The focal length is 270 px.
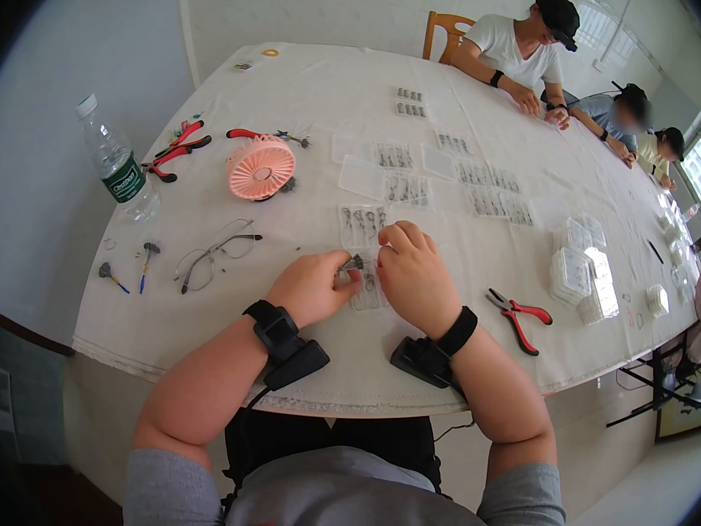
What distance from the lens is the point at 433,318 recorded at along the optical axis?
249mm

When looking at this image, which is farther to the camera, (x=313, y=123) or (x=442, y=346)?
(x=313, y=123)

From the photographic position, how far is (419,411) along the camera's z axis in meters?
0.27

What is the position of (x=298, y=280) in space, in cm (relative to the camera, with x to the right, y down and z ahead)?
(-4.9, 1.7, 25.2)

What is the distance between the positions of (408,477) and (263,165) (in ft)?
1.74

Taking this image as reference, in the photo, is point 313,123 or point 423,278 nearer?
point 423,278

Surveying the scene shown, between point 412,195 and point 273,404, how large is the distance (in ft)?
1.14

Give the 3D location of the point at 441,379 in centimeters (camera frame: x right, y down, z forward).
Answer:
(9.7, 12.6, 25.9)

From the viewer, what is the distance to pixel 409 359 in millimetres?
259

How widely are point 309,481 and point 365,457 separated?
0.15m

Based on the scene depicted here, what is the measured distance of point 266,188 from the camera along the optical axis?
1.094 ft

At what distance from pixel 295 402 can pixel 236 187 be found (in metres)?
0.26

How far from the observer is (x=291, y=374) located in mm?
252

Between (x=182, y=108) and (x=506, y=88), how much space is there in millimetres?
951

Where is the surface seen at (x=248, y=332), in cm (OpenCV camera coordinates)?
(-9.6, 6.6, 23.5)

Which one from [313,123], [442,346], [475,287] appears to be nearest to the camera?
[442,346]

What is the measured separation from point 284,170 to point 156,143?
35.2 cm

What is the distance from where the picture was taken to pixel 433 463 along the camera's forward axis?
40.0 centimetres

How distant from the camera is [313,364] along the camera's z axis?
0.26 metres

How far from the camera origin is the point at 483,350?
229mm

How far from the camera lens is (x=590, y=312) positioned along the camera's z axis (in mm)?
312

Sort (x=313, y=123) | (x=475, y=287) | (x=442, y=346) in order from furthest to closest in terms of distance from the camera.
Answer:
(x=313, y=123) > (x=475, y=287) > (x=442, y=346)
